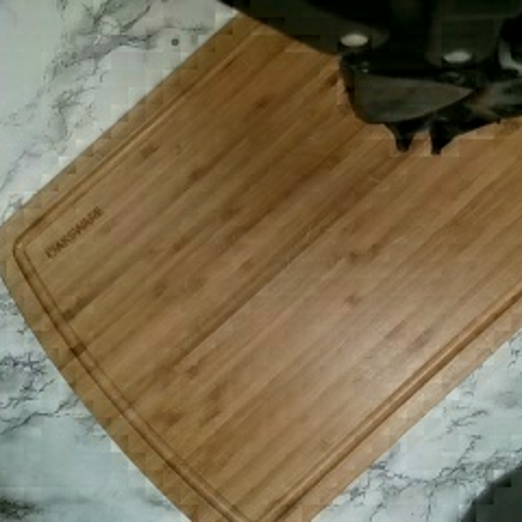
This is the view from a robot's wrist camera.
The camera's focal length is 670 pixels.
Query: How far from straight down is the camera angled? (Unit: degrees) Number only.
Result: 9
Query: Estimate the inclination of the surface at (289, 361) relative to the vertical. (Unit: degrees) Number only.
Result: 88
